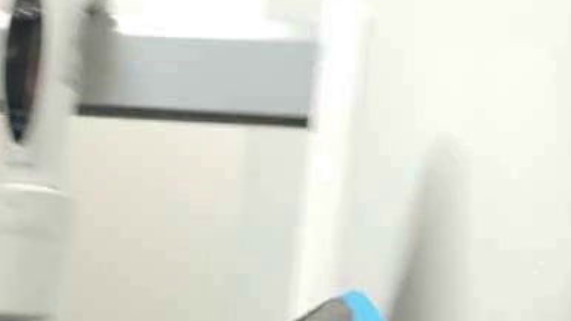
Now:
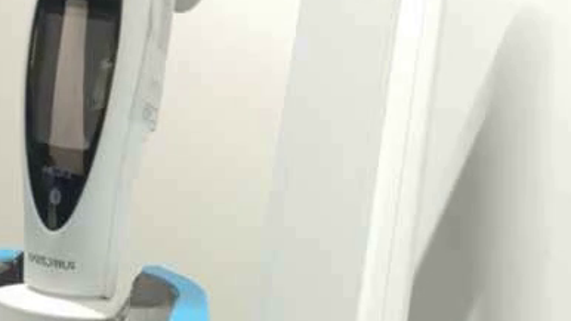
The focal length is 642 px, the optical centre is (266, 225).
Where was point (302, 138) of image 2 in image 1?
[259, 229]
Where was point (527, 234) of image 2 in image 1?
out of view
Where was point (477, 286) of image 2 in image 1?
out of view
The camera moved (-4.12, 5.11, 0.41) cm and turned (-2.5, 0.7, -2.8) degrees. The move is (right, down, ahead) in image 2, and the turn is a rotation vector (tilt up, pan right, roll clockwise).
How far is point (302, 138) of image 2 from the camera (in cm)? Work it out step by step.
In image 1: (259, 229)
Lens distortion: small
With the camera's turn undone = (259, 229) rotated by (2.5, -0.7, 2.8) degrees = (252, 200)
Disparity in y = 200 − 138 = 62 px
Pixels from centre = 200 − 225 = -25 px
Depth = (focal length × move down − pixels from centre × move ahead) ÷ disparity = (642 × 5.11 − (-25) × 0.41) ÷ 62 = (3280.62 − (-10.25)) ÷ 62 = 3290.87 ÷ 62 = 53.1 cm
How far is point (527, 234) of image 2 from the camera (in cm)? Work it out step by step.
In image 1: out of view, so can't triangulate
Depth by eye ≈ 30.8 cm
